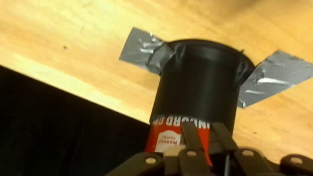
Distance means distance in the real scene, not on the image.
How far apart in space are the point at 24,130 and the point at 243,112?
493mm

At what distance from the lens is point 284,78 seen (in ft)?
0.91

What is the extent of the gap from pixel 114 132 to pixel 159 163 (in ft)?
2.03

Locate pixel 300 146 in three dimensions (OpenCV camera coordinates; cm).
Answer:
(22.3, 9.0, 44.6)

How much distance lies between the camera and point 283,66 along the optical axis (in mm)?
262

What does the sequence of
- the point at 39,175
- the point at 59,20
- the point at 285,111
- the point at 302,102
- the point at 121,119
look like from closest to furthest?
the point at 59,20 → the point at 302,102 → the point at 285,111 → the point at 39,175 → the point at 121,119

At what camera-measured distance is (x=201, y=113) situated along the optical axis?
24.0 centimetres

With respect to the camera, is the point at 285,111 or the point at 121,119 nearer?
the point at 285,111

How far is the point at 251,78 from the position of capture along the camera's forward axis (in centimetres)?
29.0

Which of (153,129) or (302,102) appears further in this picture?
(302,102)

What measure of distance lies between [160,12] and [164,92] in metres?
0.07

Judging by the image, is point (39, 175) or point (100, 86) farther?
point (39, 175)

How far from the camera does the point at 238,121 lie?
1.374ft

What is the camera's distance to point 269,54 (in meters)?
0.25

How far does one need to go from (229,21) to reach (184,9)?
1.40 inches

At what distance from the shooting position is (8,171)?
607 millimetres

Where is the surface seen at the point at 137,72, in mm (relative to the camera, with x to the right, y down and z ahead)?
(-23, -19, 349)

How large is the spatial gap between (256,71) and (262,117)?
0.12 metres

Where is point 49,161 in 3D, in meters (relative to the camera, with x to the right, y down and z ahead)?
(-0.245, 0.169, 0.649)

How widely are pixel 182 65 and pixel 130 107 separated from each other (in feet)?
0.78

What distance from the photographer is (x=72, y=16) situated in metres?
0.27

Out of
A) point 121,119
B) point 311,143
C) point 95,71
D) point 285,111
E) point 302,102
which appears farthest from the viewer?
point 121,119

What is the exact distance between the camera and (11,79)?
25.20 inches
